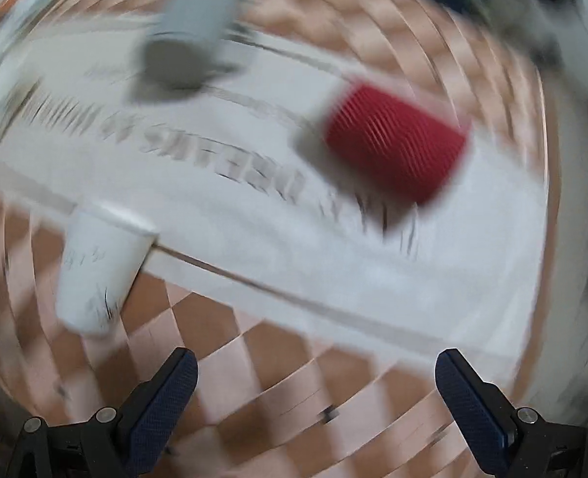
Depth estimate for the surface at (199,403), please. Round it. 8 inches.
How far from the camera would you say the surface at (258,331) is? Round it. 8 inches.
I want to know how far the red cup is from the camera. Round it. 8 inches.
